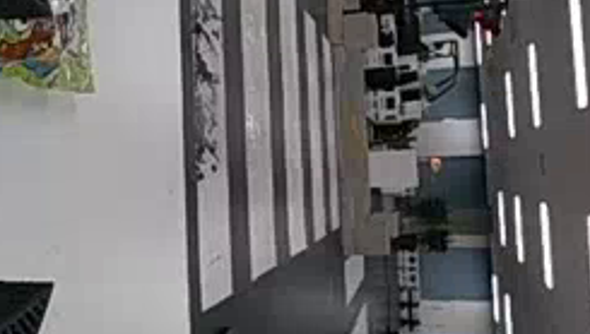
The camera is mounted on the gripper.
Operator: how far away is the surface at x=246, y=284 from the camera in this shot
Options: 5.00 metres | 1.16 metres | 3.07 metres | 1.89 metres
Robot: 3.07 metres
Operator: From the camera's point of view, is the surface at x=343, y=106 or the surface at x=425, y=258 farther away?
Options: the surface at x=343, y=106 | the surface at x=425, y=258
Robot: the surface at x=425, y=258
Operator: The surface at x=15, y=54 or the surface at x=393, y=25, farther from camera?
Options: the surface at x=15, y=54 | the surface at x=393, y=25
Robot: the surface at x=393, y=25
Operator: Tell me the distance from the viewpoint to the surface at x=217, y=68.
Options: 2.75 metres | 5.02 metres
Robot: 2.75 metres
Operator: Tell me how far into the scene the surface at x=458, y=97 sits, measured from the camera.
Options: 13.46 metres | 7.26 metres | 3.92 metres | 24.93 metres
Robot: 13.46 metres
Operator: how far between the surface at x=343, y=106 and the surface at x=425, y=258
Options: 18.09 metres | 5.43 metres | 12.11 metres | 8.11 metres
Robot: 8.11 metres
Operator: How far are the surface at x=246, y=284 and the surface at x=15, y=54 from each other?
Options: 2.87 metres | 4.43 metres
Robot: 2.87 metres
